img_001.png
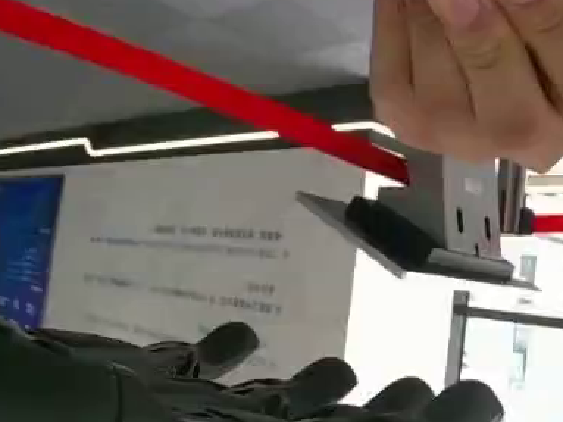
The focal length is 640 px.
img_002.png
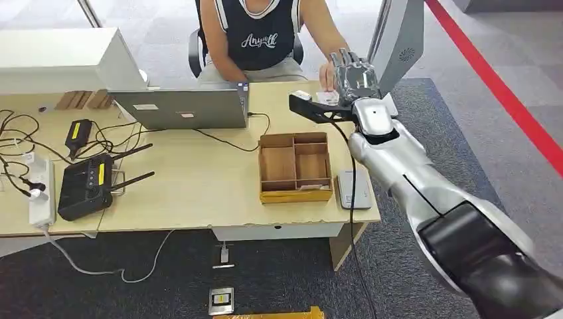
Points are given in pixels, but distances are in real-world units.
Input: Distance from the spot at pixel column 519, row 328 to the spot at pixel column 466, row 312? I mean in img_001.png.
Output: 1.2 ft
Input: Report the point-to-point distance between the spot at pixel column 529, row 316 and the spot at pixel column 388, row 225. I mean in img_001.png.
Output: 9.5 ft
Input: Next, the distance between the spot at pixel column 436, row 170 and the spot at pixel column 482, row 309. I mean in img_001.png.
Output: 9.8 ft
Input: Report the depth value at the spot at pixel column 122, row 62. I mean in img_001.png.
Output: 2.8 ft
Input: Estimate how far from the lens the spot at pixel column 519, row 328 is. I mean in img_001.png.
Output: 12.3 ft
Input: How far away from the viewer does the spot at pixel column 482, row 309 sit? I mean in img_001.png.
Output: 12.8 ft
